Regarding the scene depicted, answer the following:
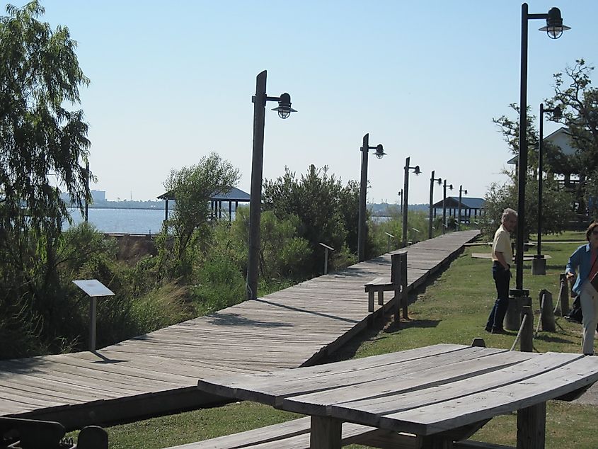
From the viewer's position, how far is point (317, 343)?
10492 mm

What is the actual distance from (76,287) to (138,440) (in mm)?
6504

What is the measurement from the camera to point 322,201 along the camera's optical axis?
91.7 ft

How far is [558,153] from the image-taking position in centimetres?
5553

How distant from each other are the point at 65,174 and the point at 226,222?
46.0ft

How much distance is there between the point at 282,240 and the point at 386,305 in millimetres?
10464

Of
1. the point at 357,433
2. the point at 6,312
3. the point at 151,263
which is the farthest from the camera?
the point at 151,263

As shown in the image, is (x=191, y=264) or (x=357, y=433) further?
(x=191, y=264)

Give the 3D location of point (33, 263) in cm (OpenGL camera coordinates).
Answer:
(-410, -61, -1253)

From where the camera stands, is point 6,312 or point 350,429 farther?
point 6,312

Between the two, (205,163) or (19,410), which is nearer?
(19,410)

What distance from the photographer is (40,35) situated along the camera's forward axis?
12.9 meters

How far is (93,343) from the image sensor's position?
9328 mm

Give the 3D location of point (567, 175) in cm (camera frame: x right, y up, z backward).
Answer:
(1833, 335, -5534)

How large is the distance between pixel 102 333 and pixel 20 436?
8433 mm

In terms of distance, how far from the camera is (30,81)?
1280cm

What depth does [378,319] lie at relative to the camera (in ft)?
46.5

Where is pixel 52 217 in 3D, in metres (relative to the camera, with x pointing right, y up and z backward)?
(-3.87, 0.11, -12.77)

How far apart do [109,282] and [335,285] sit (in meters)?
5.45

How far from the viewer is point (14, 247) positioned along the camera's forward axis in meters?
12.4

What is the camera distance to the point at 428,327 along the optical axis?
12.7 meters

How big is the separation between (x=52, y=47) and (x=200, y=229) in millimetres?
10145

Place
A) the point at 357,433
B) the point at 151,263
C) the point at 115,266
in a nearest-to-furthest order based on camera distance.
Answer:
the point at 357,433 < the point at 115,266 < the point at 151,263
